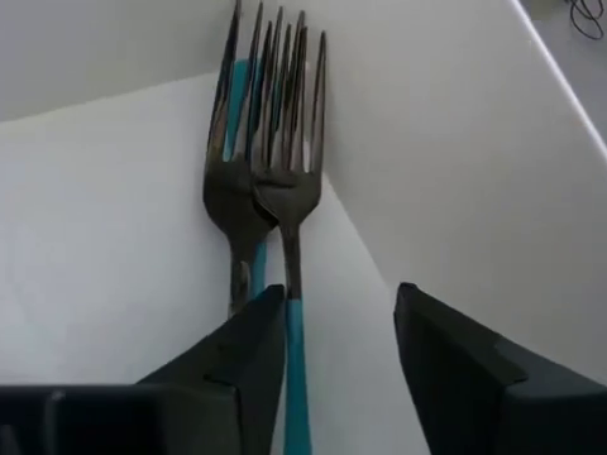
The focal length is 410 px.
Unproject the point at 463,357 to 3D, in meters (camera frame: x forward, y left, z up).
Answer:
(0.070, -0.028, -0.022)

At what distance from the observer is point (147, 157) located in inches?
5.14

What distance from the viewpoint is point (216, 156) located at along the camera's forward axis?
0.127 m

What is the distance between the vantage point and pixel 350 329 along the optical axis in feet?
0.432

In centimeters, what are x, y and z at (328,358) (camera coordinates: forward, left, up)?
(12.5, -0.8, -4.0)

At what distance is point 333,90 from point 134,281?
8.7 cm

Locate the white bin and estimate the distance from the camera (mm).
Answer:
[70,253], 111 mm

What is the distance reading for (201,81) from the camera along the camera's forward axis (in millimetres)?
145

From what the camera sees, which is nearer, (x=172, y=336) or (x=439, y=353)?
(x=439, y=353)

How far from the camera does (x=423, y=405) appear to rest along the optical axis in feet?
0.288

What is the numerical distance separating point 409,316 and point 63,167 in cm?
10.3

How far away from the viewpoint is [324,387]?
12.1 centimetres

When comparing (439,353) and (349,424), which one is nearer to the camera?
(439,353)

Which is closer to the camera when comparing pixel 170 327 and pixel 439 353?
pixel 439 353

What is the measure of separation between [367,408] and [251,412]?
0.068m

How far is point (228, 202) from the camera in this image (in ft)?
0.409

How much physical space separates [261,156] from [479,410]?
0.304ft

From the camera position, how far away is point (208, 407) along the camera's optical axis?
0.044 metres
